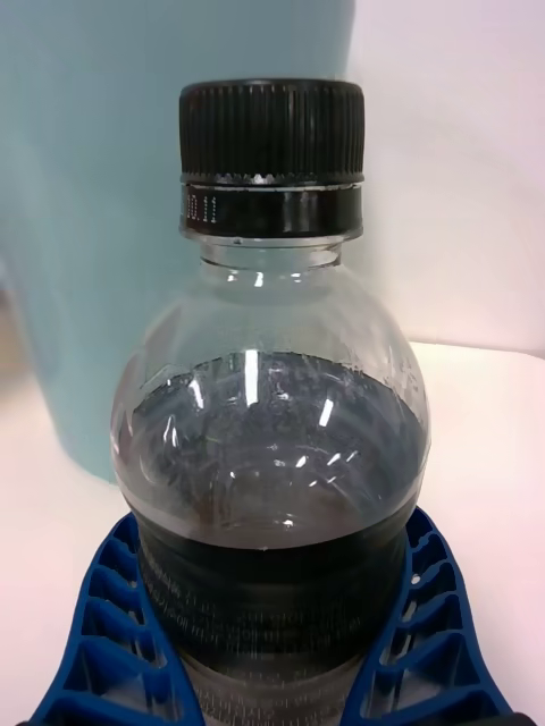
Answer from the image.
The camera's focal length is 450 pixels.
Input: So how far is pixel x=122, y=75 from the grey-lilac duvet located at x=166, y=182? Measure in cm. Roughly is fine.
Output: Not in frame.
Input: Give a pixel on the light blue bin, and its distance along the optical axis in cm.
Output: x=102, y=227, 15 cm
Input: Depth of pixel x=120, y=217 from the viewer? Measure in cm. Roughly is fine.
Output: 15 cm.
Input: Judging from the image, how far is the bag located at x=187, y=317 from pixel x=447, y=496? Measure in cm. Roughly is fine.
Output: Bag not visible.
